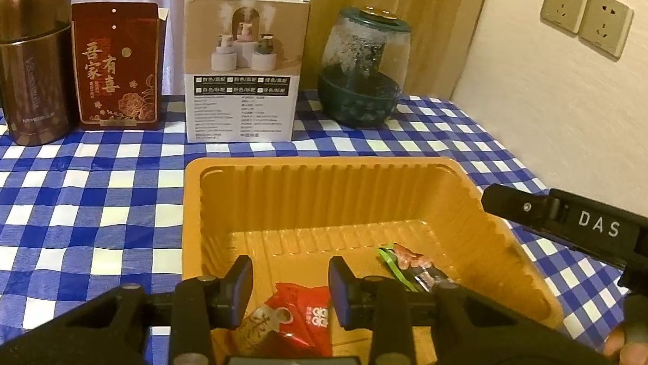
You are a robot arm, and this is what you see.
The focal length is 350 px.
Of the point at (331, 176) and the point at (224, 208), the point at (224, 208) is lower.
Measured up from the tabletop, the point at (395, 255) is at 1.8 cm.
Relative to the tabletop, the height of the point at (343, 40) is 12.2 cm.
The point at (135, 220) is 0.0 cm above the tabletop.
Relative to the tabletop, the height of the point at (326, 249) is 0.0 cm.
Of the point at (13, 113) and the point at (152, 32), the point at (152, 32) is higher.
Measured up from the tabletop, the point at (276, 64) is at 10.4 cm.
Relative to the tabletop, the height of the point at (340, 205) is 2.0 cm.
